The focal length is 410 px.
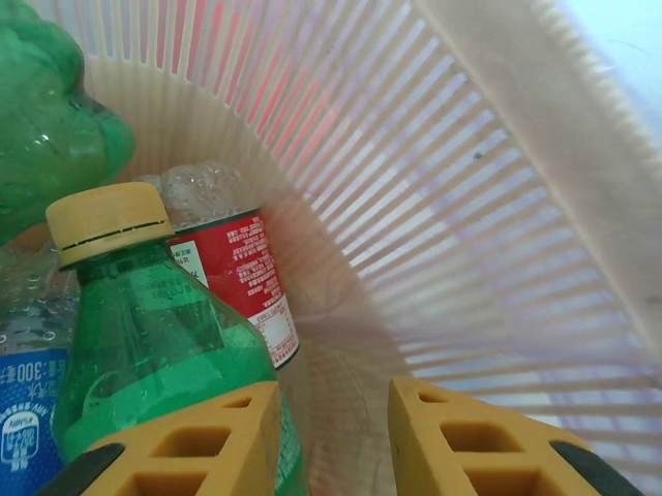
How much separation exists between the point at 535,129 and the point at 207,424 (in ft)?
0.312

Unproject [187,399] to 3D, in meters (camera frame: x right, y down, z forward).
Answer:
(-0.036, 0.039, 0.104)

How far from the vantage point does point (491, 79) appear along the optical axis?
0.097 m

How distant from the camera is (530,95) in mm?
93

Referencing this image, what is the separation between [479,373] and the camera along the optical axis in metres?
0.129

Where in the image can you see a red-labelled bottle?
[244, 281]

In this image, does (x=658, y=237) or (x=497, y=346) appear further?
(x=497, y=346)

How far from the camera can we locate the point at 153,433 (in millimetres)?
68

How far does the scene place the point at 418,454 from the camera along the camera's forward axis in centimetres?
6.5

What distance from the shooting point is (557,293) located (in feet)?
0.340

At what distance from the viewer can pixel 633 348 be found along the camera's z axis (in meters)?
0.091

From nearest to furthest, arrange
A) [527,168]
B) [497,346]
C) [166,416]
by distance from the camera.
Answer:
[166,416] < [527,168] < [497,346]

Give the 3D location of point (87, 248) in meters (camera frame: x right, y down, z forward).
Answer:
(-0.062, 0.000, 0.105)

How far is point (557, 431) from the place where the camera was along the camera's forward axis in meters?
0.066

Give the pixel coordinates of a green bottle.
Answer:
(145, 320)

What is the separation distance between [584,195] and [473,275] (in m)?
0.038

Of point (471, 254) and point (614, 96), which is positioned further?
point (471, 254)

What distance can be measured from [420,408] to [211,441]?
38mm

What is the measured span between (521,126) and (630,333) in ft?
0.176
